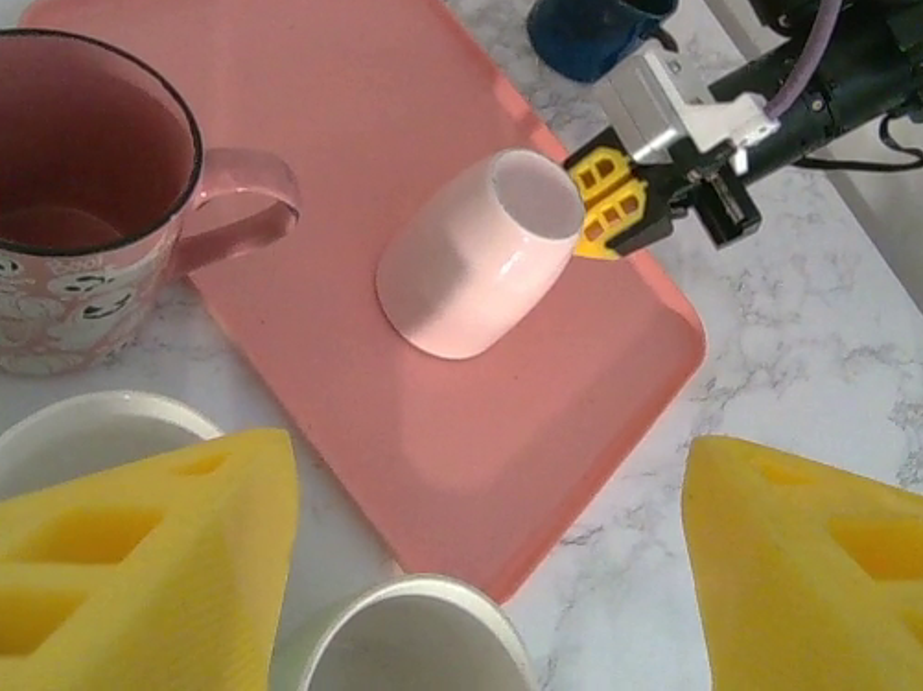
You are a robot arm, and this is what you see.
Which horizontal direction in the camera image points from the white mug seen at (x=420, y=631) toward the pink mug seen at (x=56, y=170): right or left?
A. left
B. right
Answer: A. left
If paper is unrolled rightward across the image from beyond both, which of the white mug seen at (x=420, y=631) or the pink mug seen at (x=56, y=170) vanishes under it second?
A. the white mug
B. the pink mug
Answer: A. the white mug
